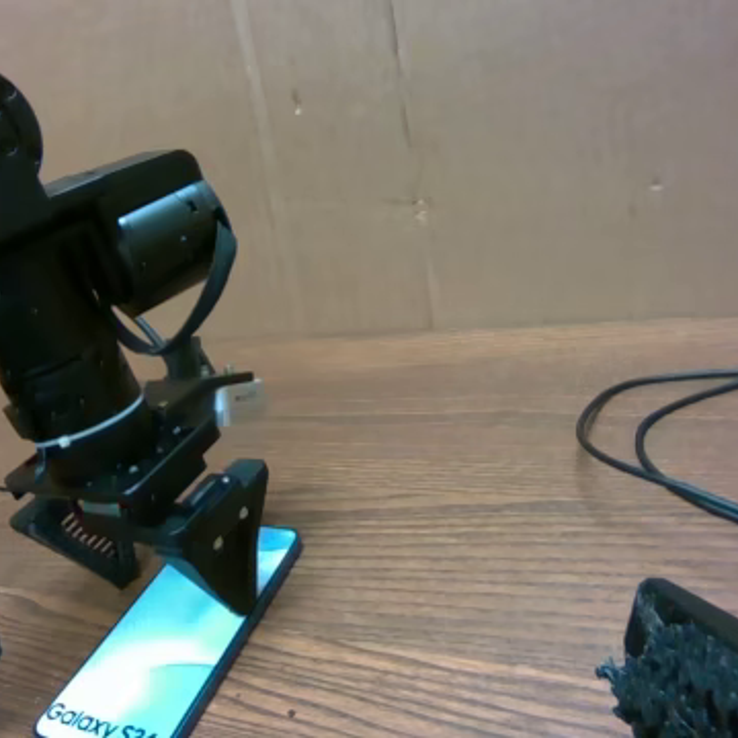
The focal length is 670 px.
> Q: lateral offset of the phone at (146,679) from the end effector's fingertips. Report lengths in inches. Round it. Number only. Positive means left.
3
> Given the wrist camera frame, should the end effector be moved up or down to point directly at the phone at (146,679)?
down
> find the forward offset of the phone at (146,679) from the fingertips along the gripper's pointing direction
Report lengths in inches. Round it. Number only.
6
